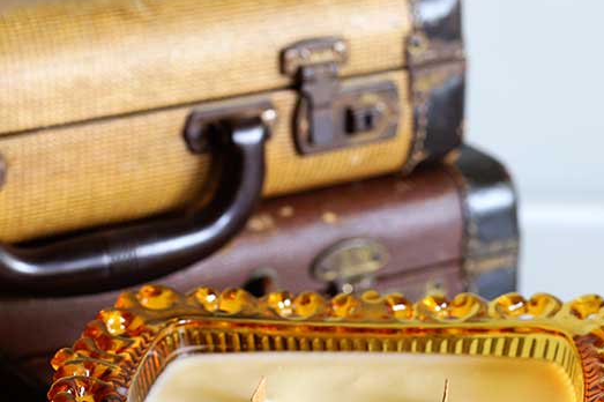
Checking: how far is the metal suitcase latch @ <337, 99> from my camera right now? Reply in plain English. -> From where the picture was taken, the metal suitcase latch @ <337, 99> is about 94.6 cm away.
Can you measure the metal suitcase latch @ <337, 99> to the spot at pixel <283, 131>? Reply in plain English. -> The Euclidean distance from the metal suitcase latch @ <337, 99> to the spot at pixel <283, 131> measures 2.4 cm.
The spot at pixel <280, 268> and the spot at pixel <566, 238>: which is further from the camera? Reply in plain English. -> Measured from the camera, the farther of the spot at pixel <280, 268> and the spot at pixel <566, 238> is the spot at pixel <566, 238>.
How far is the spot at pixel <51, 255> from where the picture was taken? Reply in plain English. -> From where the picture was taken, the spot at pixel <51, 255> is about 87.9 cm away.
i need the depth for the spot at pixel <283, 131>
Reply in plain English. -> The spot at pixel <283, 131> is at a depth of 94.2 cm.
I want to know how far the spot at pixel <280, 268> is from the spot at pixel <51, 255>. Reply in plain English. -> distance from the spot at pixel <280, 268> to the spot at pixel <51, 255> is roughly 10.5 cm
